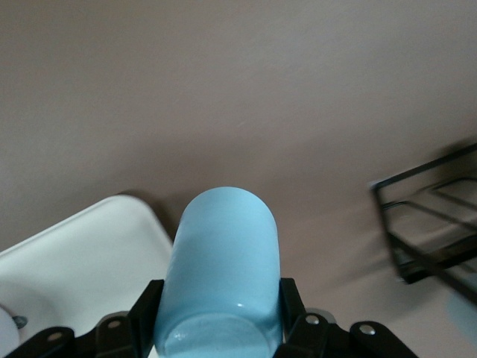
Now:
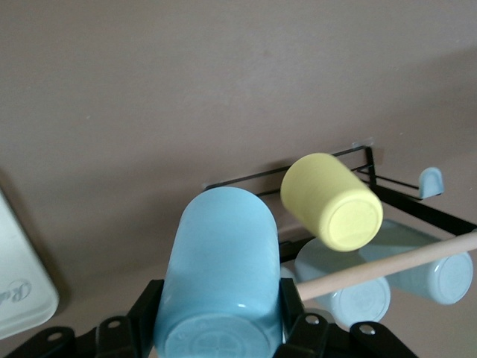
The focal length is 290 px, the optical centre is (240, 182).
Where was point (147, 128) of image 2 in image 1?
[307, 126]
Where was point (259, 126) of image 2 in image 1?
[435, 104]
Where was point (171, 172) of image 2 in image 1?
[336, 173]
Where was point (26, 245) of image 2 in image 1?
hidden
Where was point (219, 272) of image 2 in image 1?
moved
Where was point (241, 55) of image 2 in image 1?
[414, 19]
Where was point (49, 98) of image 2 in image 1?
[199, 107]
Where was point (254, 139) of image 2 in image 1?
[429, 120]
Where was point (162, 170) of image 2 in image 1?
[325, 172]
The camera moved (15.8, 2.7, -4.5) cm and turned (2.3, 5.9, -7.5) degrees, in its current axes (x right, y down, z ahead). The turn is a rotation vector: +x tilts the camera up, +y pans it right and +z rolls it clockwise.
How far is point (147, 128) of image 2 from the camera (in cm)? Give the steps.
Match in image 1: (307, 126)
Lens distortion: small
Corrected for the turn = (307, 126) rotated by (-2.3, -5.9, 7.5) degrees = (282, 146)
Shift in x = 282 - 147 = 135 px
Pixels from centre = 282 - 240 = 42 px
Depth = (focal length * move right - pixels from centre * move ahead) / shift = (290 * 15.8 - 42 * (-4.5)) / 135 = (4582 - (-189)) / 135 = 4771 / 135 = 35.3 cm
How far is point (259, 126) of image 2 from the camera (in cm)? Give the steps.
Match in image 1: (435, 104)
Lens distortion: small
Corrected for the turn = (435, 104) rotated by (-2.3, -5.9, 7.5) degrees = (400, 143)
Shift in x = 400 - 259 = 141 px
Pixels from centre = 400 - 240 = 160 px
Depth = (focal length * move right - pixels from centre * move ahead) / shift = (290 * 15.8 - 160 * (-4.5)) / 141 = (4582 - (-720)) / 141 = 5302 / 141 = 37.6 cm
